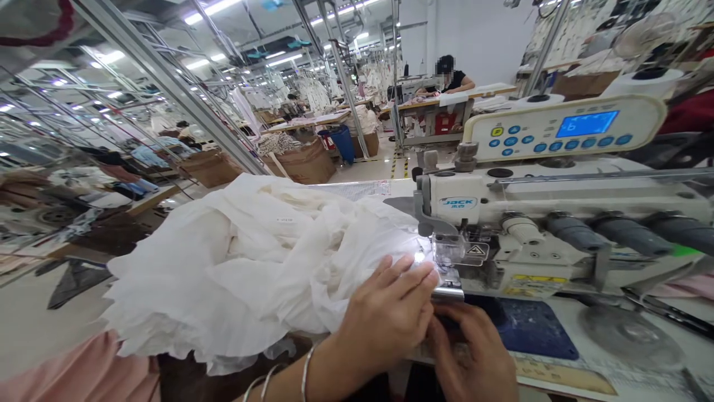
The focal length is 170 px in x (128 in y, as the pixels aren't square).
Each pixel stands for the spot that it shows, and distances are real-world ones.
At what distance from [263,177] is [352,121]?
1915 mm

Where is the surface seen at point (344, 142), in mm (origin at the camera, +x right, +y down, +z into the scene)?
(-233, -882, 2015)

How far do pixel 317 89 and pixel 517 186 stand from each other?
4.600 meters

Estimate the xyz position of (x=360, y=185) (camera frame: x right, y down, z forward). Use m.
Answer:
(-0.016, -0.068, 0.632)

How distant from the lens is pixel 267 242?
36.1cm

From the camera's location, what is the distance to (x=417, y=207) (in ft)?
0.579

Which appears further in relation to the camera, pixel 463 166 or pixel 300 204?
pixel 300 204

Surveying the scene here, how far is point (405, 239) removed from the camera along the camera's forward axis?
0.833 feet

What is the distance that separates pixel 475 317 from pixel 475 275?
64 mm

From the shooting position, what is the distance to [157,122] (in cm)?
374.0

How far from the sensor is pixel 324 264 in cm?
27.6

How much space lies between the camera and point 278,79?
3862 millimetres

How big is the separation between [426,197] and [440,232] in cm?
4.9

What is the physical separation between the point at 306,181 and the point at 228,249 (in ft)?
5.189

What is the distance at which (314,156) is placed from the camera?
1801mm

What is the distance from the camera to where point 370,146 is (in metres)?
2.472

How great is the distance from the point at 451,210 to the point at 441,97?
208.7cm

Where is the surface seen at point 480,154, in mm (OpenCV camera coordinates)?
(134, -71, 203)

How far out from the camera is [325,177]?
1.995 metres
